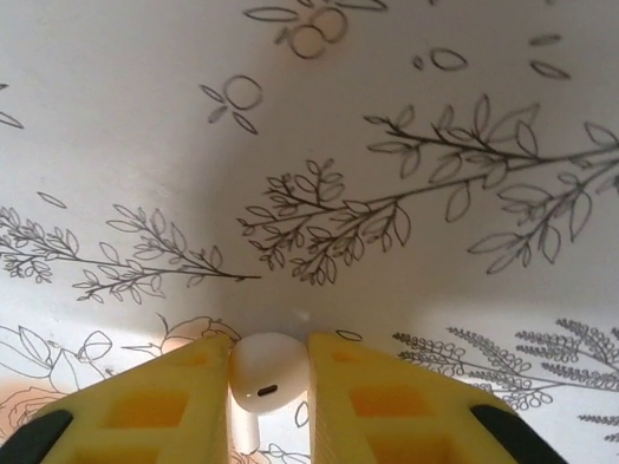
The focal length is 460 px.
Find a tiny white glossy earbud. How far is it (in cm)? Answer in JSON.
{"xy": [268, 364], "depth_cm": 9.2}
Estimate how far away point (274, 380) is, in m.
0.092
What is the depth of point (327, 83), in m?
0.070
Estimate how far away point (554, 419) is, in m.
0.093
